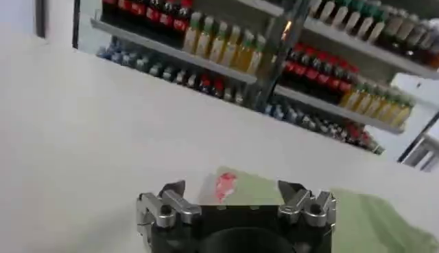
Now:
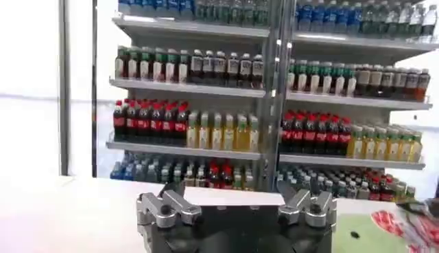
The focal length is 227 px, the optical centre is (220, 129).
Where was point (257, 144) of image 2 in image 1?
[257, 67]
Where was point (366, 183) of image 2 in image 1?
[345, 134]
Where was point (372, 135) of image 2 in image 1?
[372, 91]
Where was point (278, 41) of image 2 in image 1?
out of view
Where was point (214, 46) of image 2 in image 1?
out of view
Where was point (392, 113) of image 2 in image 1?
[399, 74]
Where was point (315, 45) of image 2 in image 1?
out of view
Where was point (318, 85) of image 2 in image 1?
[343, 20]
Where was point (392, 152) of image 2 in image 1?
[381, 113]
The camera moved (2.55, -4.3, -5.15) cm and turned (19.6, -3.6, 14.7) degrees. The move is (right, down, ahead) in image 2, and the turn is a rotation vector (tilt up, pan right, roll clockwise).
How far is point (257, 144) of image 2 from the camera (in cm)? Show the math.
Same point in image 1: (257, 67)
Lens distortion: small
With the camera's turn undone = (257, 67) rotated by (-19.6, 3.6, -14.7) degrees = (263, 136)
Parallax in y = 136 - 144 = -8 px, too small to triangulate
Depth ≈ 132.5 cm
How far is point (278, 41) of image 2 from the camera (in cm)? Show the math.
Same point in image 1: out of view, so can't triangulate
Depth ≈ 119.6 cm
